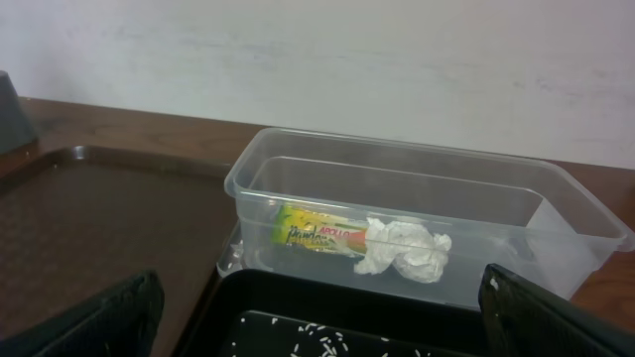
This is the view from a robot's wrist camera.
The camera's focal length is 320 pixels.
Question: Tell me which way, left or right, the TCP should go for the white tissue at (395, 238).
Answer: right

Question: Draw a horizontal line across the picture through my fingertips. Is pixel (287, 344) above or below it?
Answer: below

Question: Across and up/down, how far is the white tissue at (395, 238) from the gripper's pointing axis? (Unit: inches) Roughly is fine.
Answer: 3 to the right; 3 down

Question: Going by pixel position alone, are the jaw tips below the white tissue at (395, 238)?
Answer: yes

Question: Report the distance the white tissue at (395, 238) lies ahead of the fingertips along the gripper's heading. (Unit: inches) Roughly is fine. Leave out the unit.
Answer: 6

